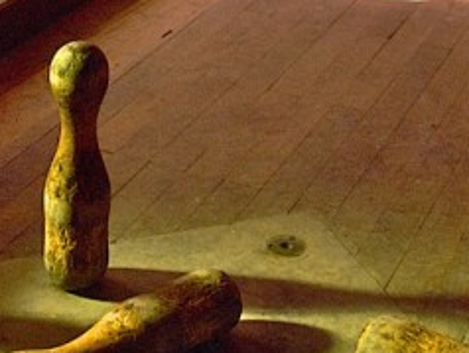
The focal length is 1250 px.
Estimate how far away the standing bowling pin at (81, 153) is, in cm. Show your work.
Opposite edges: (78, 41), (76, 293)
Physical size ≈ 31.3 cm
Size in the image = √((78 − 76)² + (293 − 41)²) = 252 px
Depth = focal length × physical size / size in the image = 1250 × 31.3 / 252 = 155.3 cm
